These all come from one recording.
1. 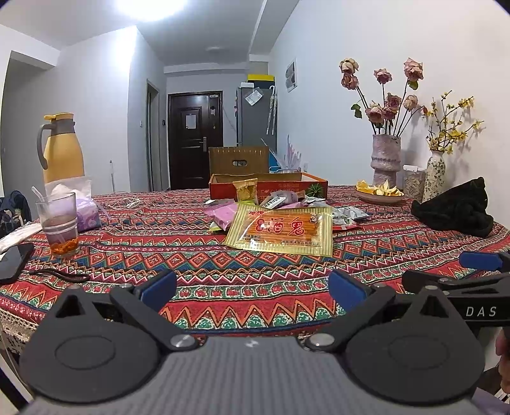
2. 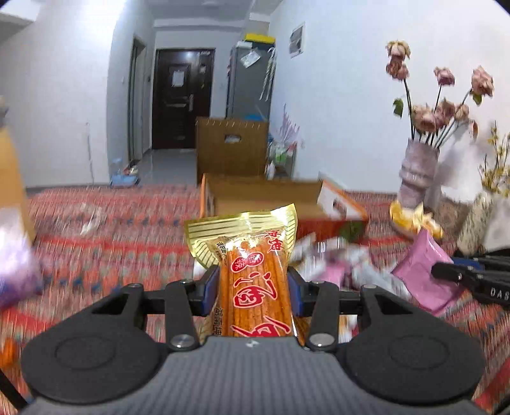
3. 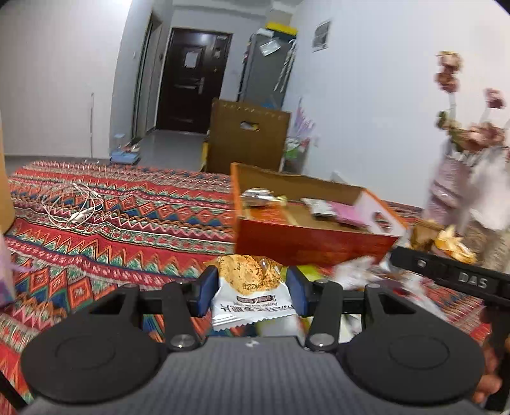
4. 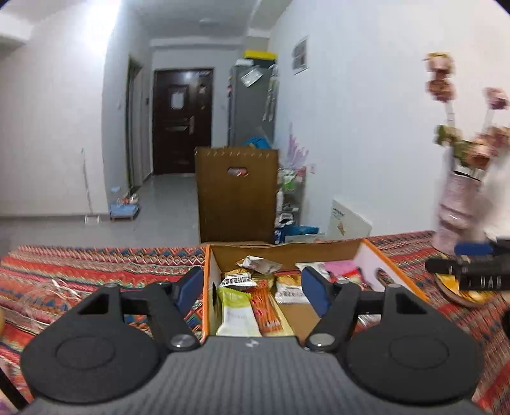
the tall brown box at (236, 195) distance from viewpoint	1.09 m.
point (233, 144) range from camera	2.81 m.
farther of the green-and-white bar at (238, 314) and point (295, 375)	The green-and-white bar at (238, 314).
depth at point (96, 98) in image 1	2.31 m.
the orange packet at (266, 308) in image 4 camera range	0.34 m.
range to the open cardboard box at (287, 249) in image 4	0.44 m.
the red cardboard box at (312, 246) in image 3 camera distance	0.31 m.
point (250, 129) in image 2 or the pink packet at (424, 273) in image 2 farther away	Point (250, 129) in image 2.
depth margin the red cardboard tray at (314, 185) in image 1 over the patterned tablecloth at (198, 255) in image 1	0.28 m.
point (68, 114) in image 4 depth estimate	1.82 m.
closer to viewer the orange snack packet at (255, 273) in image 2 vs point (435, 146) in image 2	The orange snack packet at (255, 273) in image 2.
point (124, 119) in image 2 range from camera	2.77 m.
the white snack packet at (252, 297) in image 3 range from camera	0.13 m.
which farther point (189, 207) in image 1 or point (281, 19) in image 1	Point (281, 19) in image 1.
